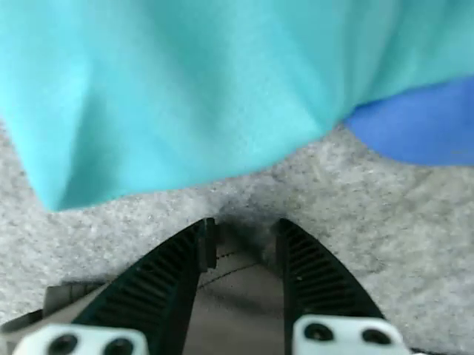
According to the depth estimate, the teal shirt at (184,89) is 9.4 centimeters from the camera.
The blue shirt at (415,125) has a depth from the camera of 9.7 centimeters.
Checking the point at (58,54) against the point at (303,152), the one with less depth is the point at (58,54).
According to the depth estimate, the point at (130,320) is 8.1 centimeters from the camera.
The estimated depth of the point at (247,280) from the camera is 14.2 centimeters.
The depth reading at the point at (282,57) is 8.7 centimeters.
